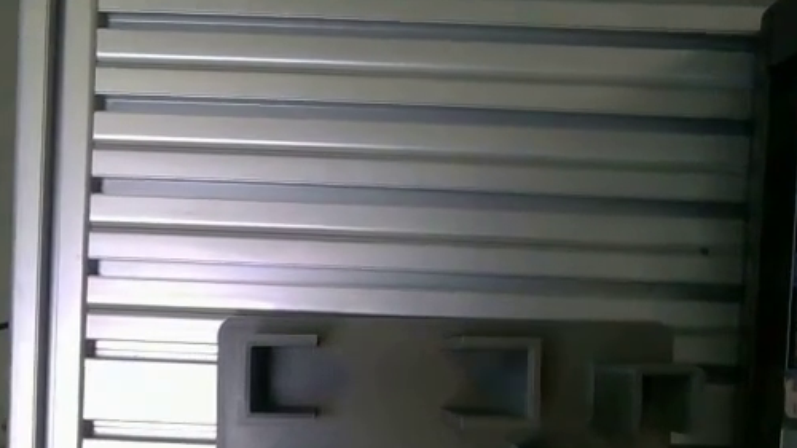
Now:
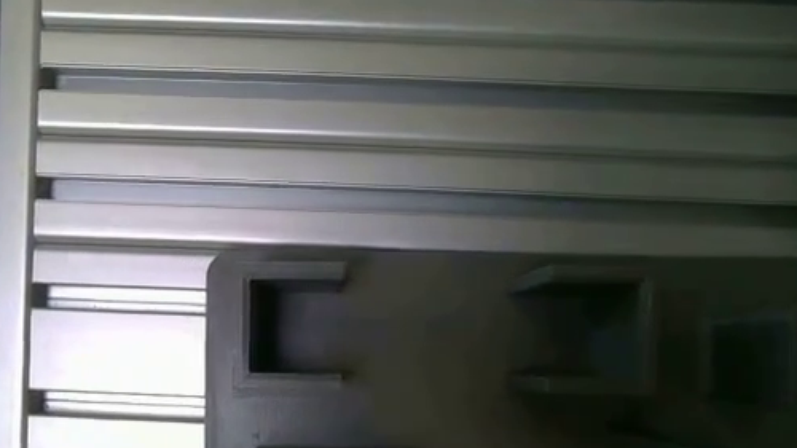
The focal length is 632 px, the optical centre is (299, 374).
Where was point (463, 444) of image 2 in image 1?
out of view
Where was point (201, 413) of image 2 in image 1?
[213, 437]
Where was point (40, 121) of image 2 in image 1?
[91, 217]
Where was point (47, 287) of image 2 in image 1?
[95, 341]
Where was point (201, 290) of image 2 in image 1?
[213, 344]
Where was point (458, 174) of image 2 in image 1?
[406, 258]
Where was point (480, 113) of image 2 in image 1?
[422, 213]
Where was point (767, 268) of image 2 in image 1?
[635, 329]
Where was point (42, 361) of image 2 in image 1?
[92, 397]
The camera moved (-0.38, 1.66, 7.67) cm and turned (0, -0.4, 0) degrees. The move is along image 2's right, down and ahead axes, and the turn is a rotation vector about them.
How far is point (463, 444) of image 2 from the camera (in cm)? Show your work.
Same point in image 1: out of view, so can't triangulate
Estimated depth ~ 22.4 cm
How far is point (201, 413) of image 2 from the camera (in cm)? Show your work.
Same point in image 1: (213, 437)
Lens distortion: small
Corrected for the turn = (213, 437) rotated by (0, 0.4, 0) degrees = (217, 437)
Parallax in y = 437 - 413 = 24 px
Pixels from centre = 437 - 374 = 63 px
Depth = (focal length * move down - pixels from centre * move ahead) / parallax = (632 * 1.66 - 63 * 7.67) / 24 = (1049.12 - 483.21) / 24 = 565.91 / 24 = 23.6 cm
